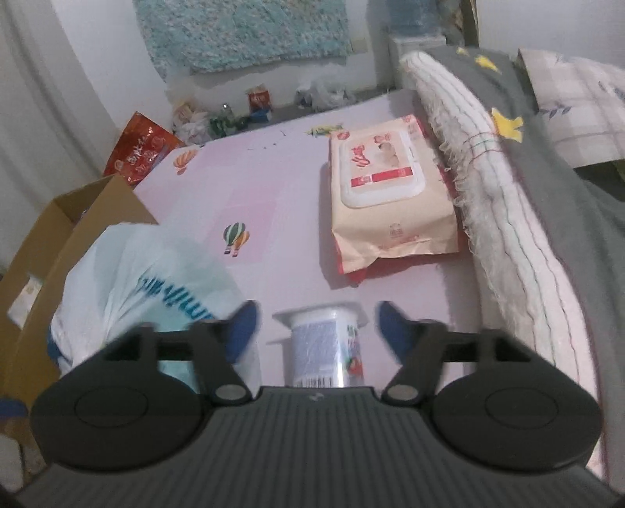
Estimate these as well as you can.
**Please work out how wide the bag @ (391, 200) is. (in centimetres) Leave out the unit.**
10.1

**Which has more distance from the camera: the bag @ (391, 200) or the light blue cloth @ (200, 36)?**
light blue cloth

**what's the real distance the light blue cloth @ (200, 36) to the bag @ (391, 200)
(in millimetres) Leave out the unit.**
1737

